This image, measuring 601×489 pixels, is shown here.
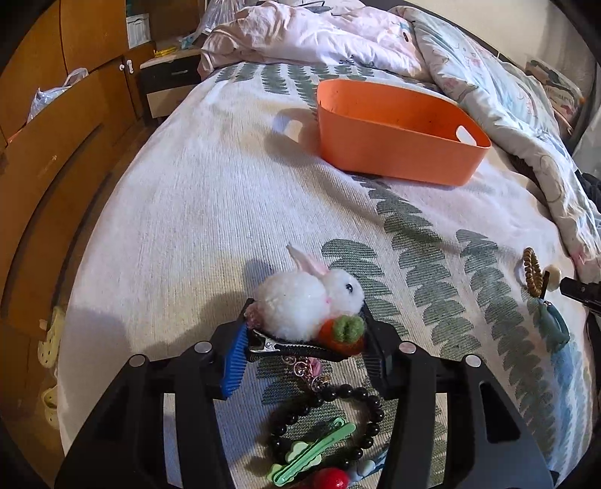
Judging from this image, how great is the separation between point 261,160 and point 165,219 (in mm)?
109

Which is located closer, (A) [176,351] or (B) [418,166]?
(A) [176,351]

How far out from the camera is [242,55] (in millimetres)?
487

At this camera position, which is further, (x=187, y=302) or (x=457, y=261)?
(x=457, y=261)

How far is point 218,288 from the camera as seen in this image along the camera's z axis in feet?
0.466

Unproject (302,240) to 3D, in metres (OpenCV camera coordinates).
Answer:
(0.001, -0.004, 0.174)

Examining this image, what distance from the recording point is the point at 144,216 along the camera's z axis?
0.173 meters

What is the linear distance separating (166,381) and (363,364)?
0.368 ft

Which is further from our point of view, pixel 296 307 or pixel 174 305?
pixel 174 305

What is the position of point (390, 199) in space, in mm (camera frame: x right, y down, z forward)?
(80, -42, 195)

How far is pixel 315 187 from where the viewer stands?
0.207 meters

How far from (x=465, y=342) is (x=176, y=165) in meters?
0.315

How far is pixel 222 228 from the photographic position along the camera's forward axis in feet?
0.553

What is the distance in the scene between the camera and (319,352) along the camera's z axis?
93mm

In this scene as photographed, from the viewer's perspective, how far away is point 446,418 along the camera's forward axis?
0.332ft

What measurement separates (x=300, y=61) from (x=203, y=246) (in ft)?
1.913

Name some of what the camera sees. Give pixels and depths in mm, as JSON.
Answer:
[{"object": "rabbit hair clip", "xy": [308, 312], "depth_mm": 94}]

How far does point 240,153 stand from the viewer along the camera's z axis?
22.2 cm
